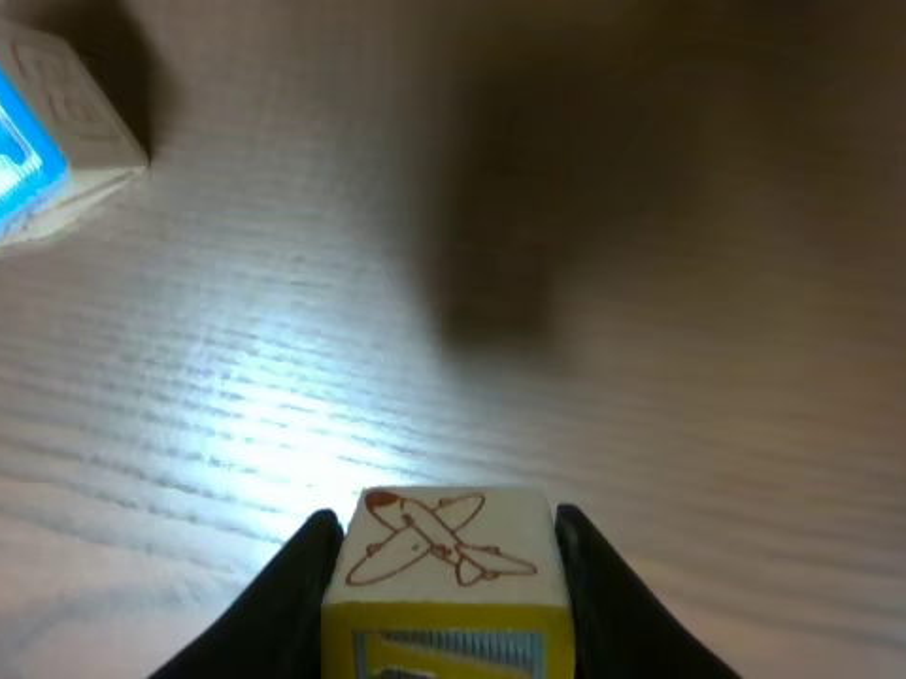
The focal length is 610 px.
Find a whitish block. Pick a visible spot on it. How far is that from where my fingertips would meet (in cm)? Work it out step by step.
Where the fingertips would meet: at (434, 561), depth ≈ 9.5 cm
Whitish block: at (448, 606), depth ≈ 7.2 cm
Ahead = object depth - fingertip depth = 7.2 - 9.5 = -2.3 cm
Right of the fingertips ≈ 0.2 cm
Down from the fingertips ≈ -0.3 cm
Total distance = sqrt(ahead^2 + right^2 + down^2) = sqrt((-2.3)^2 + 0.2^2 + (-0.3)^2) = 2.3 cm
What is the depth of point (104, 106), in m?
0.121
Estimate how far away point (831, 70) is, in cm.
12.3
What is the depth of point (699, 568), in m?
0.155
